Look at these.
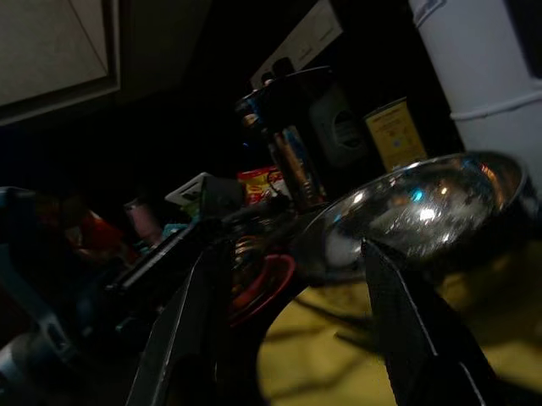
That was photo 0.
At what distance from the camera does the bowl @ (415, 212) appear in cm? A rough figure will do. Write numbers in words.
twenty-seven centimetres

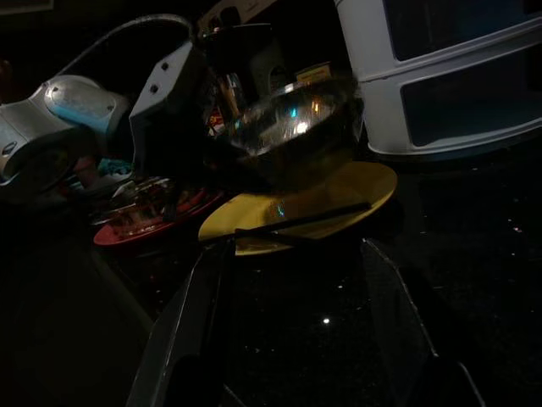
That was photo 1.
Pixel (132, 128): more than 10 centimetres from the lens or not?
yes

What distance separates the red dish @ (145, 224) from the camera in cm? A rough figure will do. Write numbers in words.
forty-seven centimetres

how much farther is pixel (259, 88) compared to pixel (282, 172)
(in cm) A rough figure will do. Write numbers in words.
thirty-eight centimetres

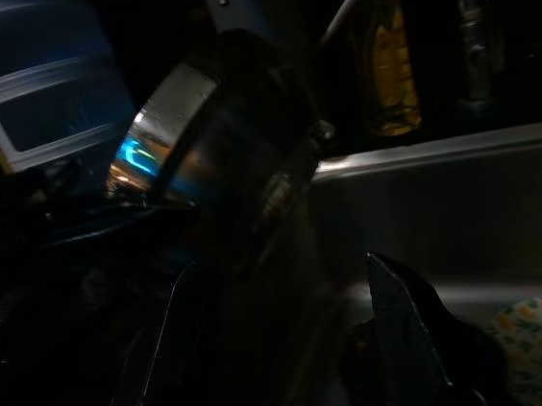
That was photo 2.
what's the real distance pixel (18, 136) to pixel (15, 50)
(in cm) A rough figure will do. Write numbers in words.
twelve centimetres

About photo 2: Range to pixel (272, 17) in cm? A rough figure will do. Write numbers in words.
forty-six centimetres

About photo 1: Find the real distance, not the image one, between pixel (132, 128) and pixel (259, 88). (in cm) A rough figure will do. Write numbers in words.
forty-four centimetres

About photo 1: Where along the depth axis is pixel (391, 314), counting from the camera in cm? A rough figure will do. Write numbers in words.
nine centimetres

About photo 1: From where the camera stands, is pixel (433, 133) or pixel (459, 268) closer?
pixel (459, 268)

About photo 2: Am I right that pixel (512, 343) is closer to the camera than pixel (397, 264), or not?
no

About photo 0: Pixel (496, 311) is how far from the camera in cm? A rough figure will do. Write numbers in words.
nineteen centimetres

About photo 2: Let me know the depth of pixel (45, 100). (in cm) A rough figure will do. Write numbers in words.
fifty-seven centimetres

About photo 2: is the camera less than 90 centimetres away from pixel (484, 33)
yes

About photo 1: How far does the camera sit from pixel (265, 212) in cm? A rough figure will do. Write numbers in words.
thirty-nine centimetres

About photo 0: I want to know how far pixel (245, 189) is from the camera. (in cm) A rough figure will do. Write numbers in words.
ninety centimetres

